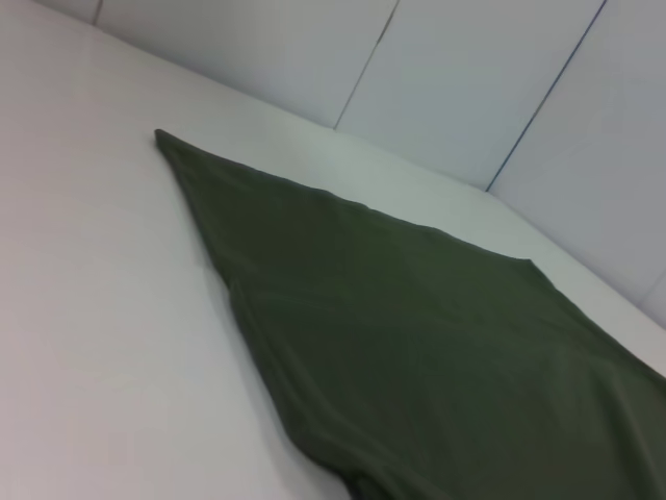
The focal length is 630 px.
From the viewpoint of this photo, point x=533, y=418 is 438 millimetres away.
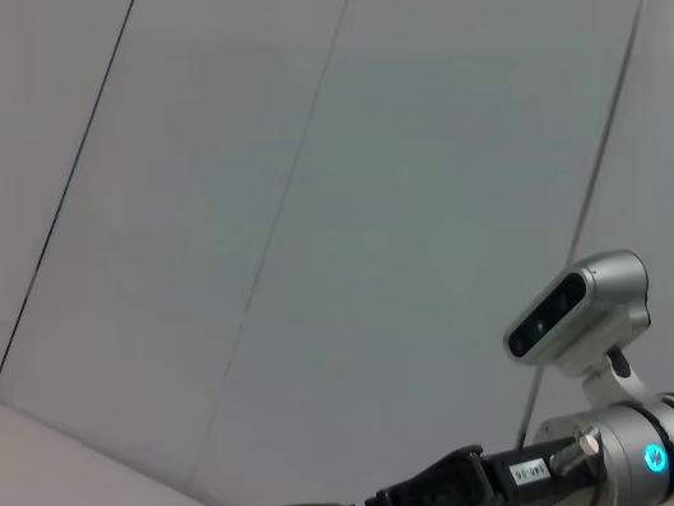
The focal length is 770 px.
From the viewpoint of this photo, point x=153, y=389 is 1060 millimetres away.
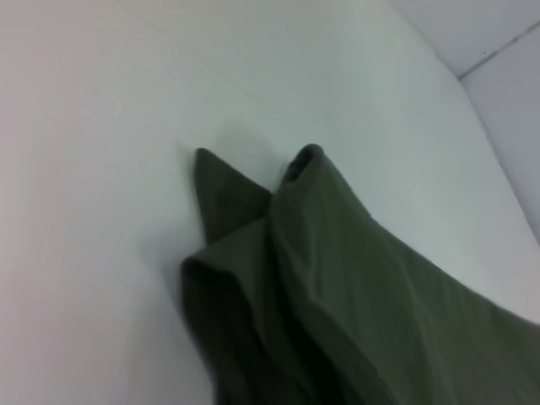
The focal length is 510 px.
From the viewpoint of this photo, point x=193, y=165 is 271 millimetres away.
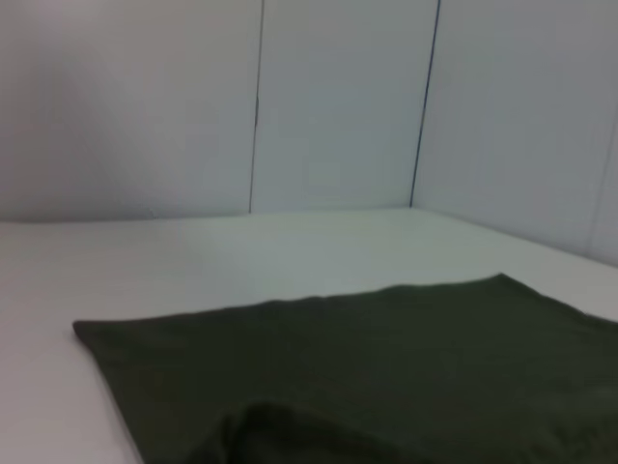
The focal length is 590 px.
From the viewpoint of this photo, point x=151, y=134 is 905 millimetres away.
